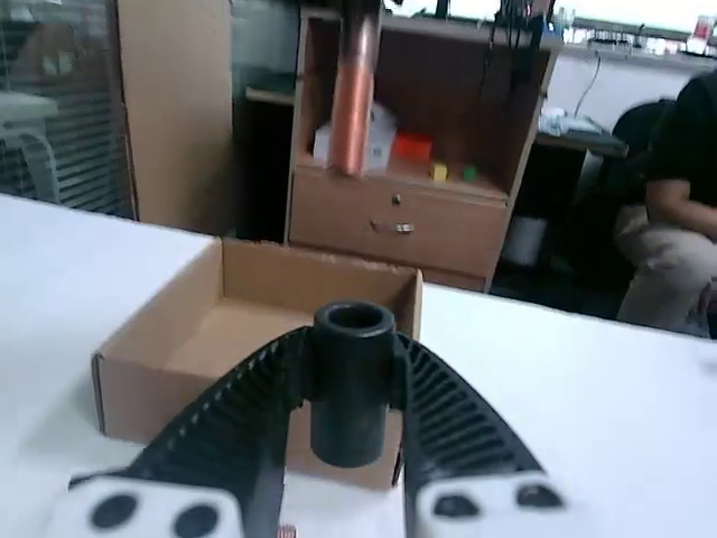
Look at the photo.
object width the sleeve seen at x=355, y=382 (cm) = 2.0
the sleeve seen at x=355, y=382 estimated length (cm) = 4.2
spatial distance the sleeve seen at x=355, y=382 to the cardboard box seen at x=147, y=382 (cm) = 14.7
